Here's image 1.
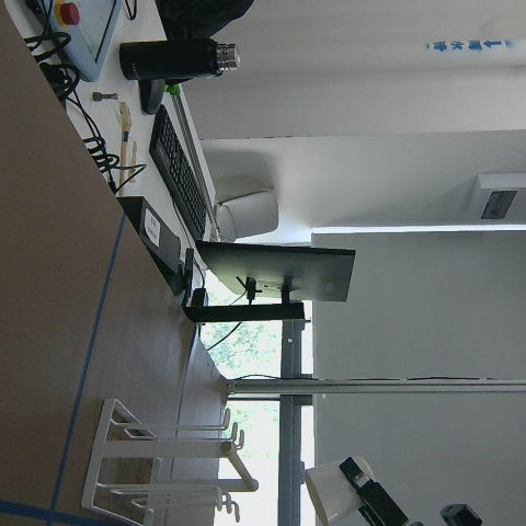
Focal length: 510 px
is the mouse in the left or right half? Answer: left
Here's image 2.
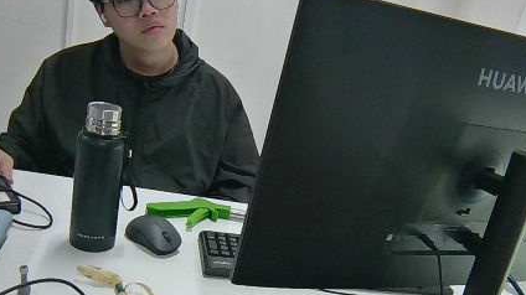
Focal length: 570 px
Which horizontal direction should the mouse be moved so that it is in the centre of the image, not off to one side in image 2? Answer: right
